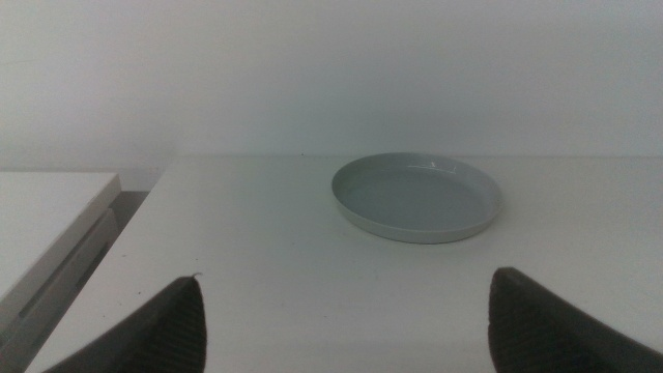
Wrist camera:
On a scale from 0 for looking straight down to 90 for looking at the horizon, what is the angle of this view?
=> Around 63°.
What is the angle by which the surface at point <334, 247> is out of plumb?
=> Around 90°.
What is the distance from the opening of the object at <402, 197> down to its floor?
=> Around 17 mm.
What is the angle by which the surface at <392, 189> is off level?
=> Around 1°.
